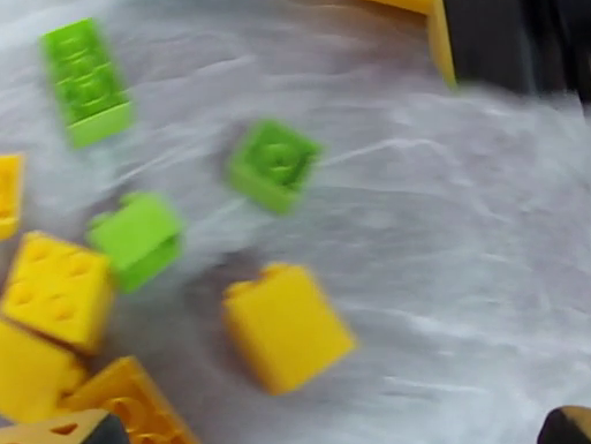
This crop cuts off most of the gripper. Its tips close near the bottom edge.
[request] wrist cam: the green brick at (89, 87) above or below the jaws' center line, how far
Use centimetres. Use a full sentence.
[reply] Relative to where the jaws point in the wrist view, the green brick at (89, 87) is 4.2 centimetres up.
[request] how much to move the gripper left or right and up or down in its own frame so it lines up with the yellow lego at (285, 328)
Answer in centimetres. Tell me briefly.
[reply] It's 2.1 centimetres to the left and 3.3 centimetres down.
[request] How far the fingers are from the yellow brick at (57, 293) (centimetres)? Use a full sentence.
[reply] The Euclidean distance from the gripper fingertips to the yellow brick at (57, 293) is 11.1 centimetres.
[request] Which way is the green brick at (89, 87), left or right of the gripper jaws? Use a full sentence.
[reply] To bring the tool in line with the green brick at (89, 87), nudge it left.
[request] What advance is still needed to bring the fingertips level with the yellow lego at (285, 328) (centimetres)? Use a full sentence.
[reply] The fingertips would come level with the yellow lego at (285, 328) after a forward move of 7.2 centimetres.
